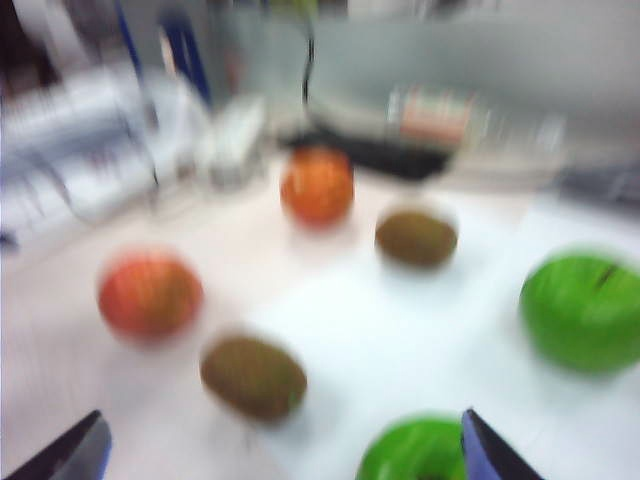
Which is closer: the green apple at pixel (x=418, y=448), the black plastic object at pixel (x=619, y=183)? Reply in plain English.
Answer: Looks like the green apple.
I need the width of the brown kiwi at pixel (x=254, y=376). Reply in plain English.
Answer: About 4.3cm across.
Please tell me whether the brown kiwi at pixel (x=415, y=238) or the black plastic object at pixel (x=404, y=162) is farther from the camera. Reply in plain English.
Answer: It would be the black plastic object.
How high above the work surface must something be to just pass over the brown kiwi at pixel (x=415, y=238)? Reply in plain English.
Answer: It reaches 4.9cm.
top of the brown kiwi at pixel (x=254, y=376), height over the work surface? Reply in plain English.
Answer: It reaches 5.1cm.
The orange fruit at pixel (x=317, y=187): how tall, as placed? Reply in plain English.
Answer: It's 6.7cm tall.
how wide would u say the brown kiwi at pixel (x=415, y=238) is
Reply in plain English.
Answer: I'd estimate 4.5cm.
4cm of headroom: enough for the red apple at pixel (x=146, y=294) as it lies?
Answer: no
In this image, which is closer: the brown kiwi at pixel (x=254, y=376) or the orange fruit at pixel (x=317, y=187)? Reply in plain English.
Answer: The brown kiwi.
